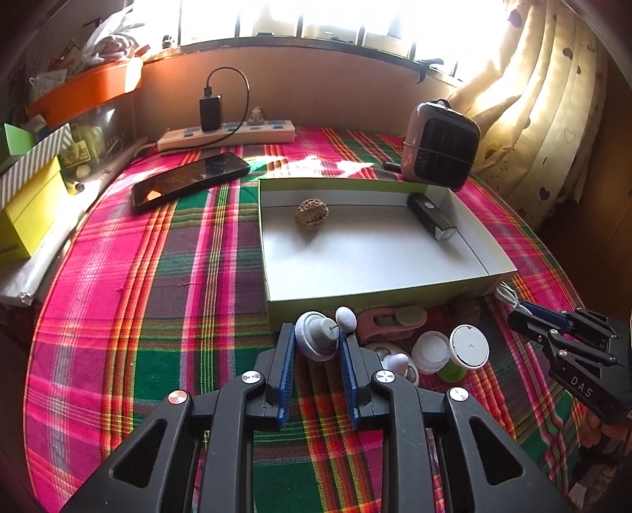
### Give me the width of the brown wrinkled nut, please. [cm] Leave out the unit.
2.8

### What's the depth to the brown wrinkled nut, in cm? Leave out the unit.
21.3

